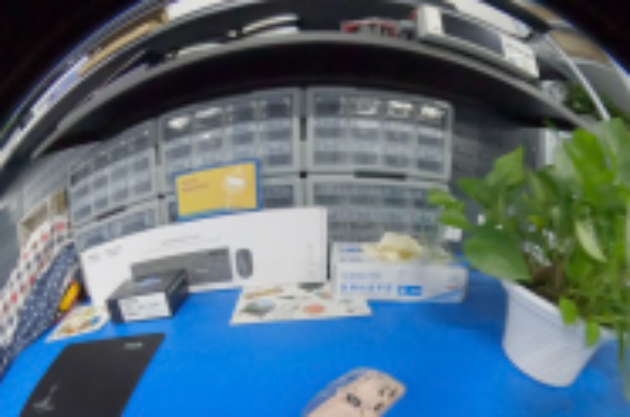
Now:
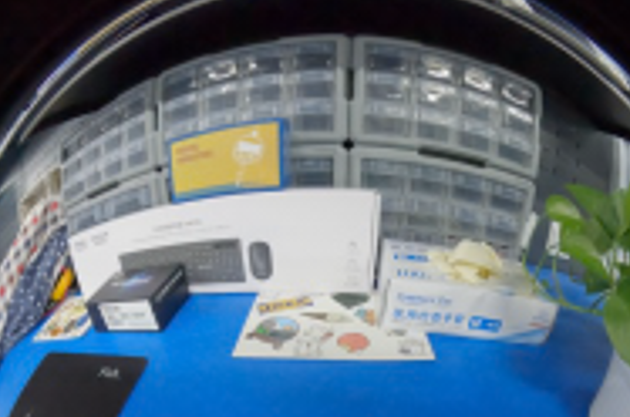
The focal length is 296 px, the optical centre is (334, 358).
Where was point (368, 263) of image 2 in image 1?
[322, 260]
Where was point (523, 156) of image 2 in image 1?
[437, 165]
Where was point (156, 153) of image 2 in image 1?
[159, 183]
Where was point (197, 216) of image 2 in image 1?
[196, 232]
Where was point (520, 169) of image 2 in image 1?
[435, 176]
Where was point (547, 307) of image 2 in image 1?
[458, 273]
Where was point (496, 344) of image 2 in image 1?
[421, 305]
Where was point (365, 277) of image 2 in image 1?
[320, 270]
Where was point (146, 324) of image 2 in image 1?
[160, 312]
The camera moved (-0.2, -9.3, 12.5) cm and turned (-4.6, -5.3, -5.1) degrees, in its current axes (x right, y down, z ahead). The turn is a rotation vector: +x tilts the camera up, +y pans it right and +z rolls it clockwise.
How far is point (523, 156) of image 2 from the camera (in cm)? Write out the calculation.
In image 1: (437, 165)
Lens distortion: too large to triangulate
Estimated depth ≈ 27.9 cm
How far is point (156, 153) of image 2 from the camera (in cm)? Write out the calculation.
In image 1: (159, 183)
Lens distortion: too large to triangulate
Estimated depth ≈ 29.8 cm
